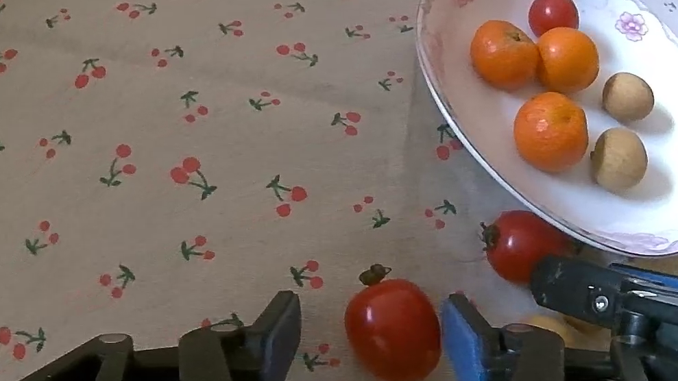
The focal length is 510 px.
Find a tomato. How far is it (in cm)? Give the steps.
Position in the image: (392, 330)
Opposite edges: (348, 305), (440, 355)
Span in the image = sqrt((440 - 348)^2 + (355 - 305)^2) = 105 px
Actual span: about 3.3 cm
Depth = focal length * actual span / span in the image = 510 * 3.3 / 105 = 16.0 cm
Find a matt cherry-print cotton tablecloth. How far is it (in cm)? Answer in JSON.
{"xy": [136, 108], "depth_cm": 19.1}
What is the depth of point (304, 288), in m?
0.179
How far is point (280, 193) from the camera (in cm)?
19.3
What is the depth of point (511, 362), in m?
0.097
